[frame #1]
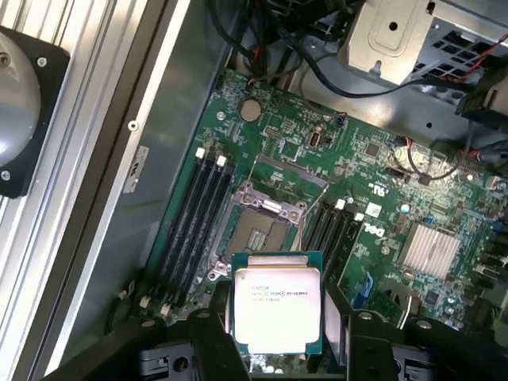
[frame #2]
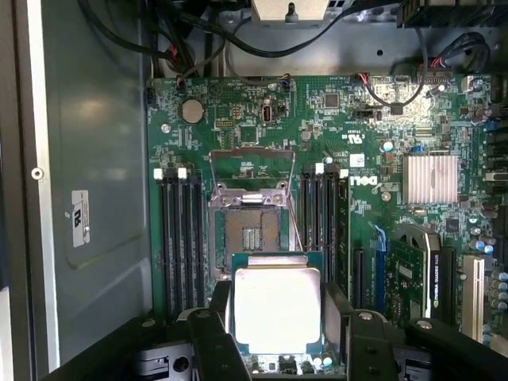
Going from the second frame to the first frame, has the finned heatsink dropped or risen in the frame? Dropped
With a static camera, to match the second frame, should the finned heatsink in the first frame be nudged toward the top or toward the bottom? Toward the top
